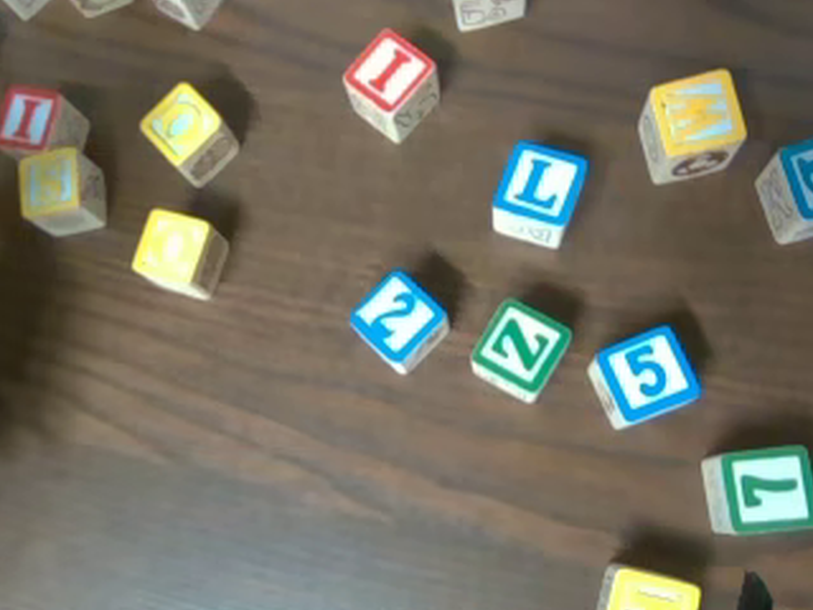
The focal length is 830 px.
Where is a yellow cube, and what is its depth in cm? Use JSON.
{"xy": [646, 601], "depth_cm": 30.4}
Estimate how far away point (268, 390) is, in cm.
38.0
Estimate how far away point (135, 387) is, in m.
0.396
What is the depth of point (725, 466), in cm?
30.4
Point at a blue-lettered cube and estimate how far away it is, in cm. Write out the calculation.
Location: (397, 321)
Edge pixels: (372, 292), (430, 350)
Size in the image = √((430 − 372)² + (350 − 292)²) = 82 px
Physical size ≈ 3.4 cm
Distance = focal length × physical size ÷ size in the image = 830 × 3.4 ÷ 82 = 34.4 cm
